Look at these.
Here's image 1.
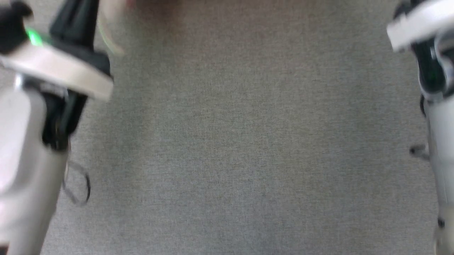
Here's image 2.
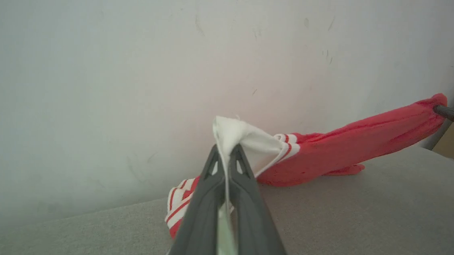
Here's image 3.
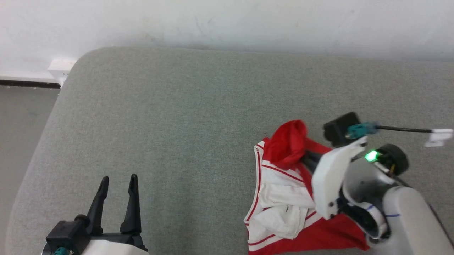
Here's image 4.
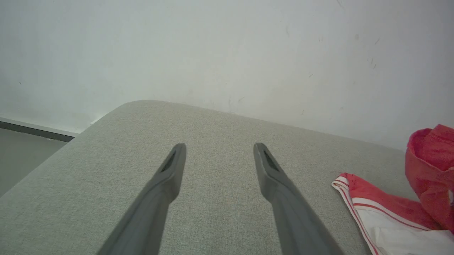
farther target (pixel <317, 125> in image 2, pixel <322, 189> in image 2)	pixel <317, 125> in image 2
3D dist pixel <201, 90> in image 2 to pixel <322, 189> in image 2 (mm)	265
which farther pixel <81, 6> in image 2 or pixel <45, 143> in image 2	pixel <45, 143> in image 2
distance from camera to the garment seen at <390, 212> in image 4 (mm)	240
